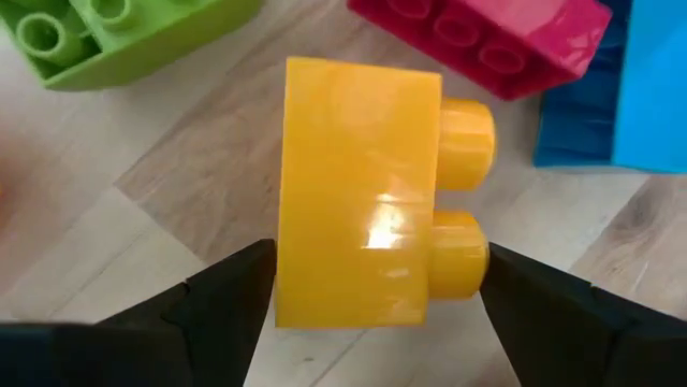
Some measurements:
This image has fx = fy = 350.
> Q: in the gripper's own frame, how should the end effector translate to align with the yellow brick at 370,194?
Left: 0.4 cm, up: 2.7 cm.
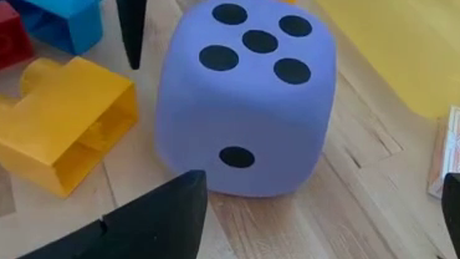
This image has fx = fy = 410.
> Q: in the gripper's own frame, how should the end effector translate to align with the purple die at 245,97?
Left: 2.9 cm, up: 0.5 cm.
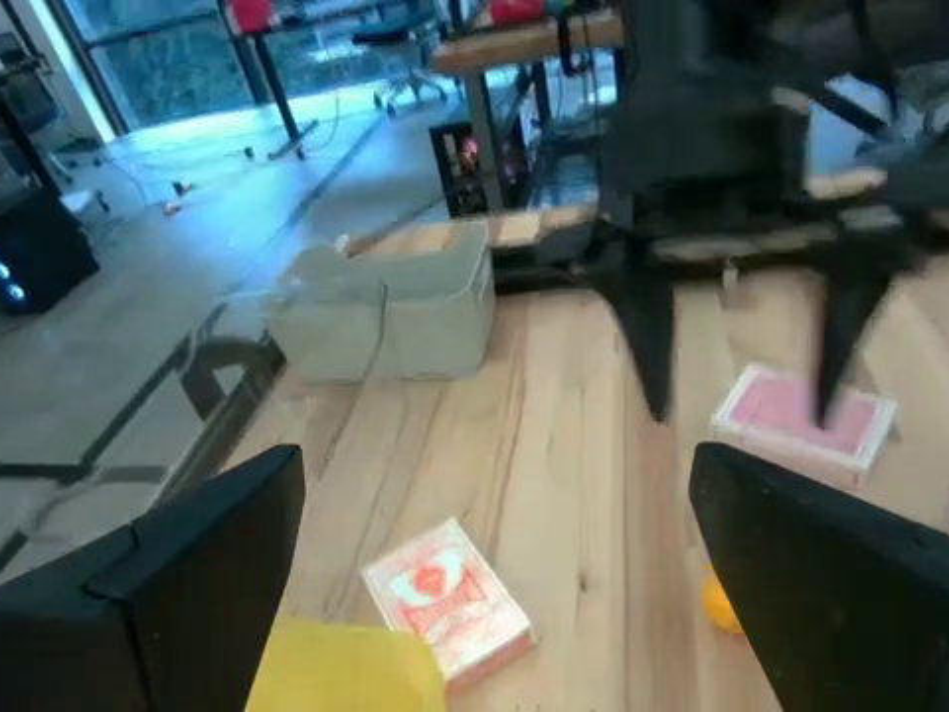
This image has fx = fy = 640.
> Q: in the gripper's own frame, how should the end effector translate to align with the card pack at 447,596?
Left: 1.1 cm, down: 18.7 cm.
